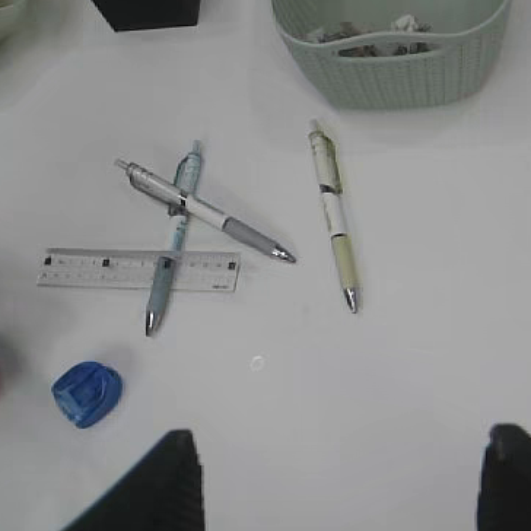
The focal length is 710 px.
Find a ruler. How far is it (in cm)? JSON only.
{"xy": [66, 266], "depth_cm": 52.9}
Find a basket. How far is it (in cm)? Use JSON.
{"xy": [464, 8], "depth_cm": 52.9}
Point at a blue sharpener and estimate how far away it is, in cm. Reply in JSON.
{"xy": [88, 390], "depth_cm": 47.9}
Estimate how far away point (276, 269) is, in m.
0.497
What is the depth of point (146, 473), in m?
0.100
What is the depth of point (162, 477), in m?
0.098
